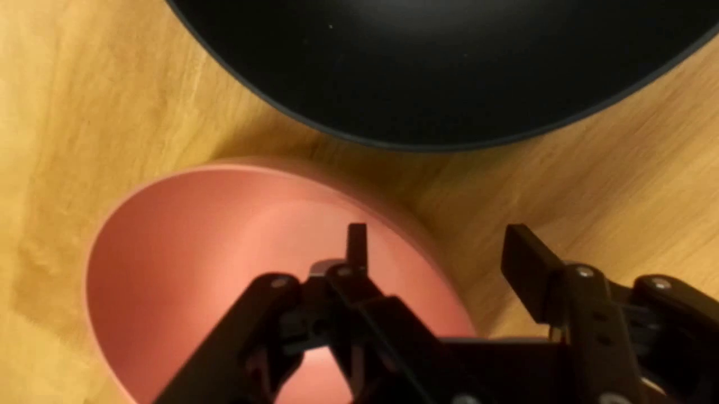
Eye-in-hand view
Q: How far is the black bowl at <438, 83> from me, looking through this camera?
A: 149mm.
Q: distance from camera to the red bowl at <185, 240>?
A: 203mm.
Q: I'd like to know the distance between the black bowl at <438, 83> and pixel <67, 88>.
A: 192mm.
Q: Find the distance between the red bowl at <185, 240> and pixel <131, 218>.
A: 38mm.
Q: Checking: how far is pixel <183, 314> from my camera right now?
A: 224mm.
